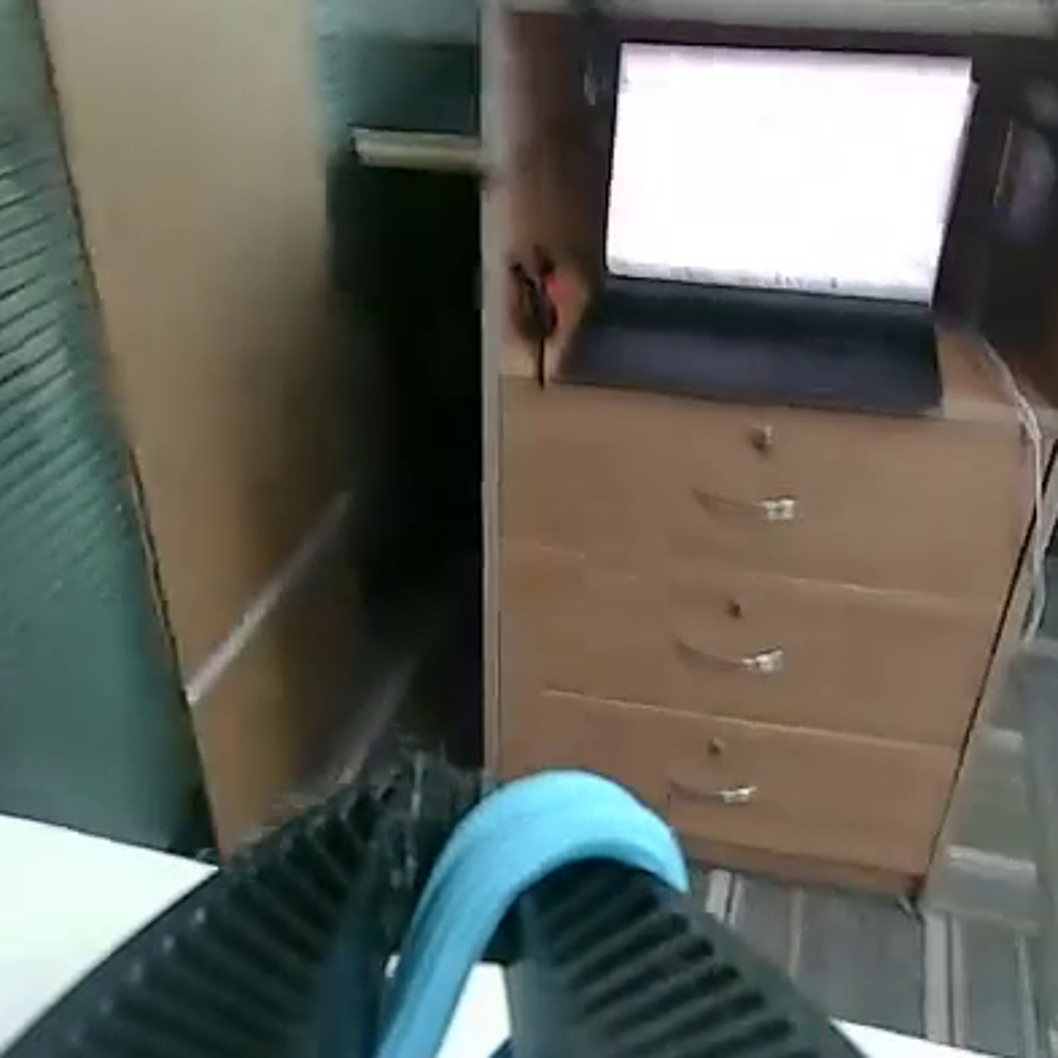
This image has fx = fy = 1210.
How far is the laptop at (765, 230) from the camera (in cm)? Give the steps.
Actual span ≈ 34.4 cm
Opposite edges: (748, 398), (785, 53)
Span in pixels = √((785 - 748)² + (398 - 53)²) = 347 px
Distance = focal length · actual span / span in pixels = 1210 · 34.4 / 347 = 120.0 cm
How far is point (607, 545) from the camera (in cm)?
125.3
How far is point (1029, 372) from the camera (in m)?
1.227
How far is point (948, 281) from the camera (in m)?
1.287
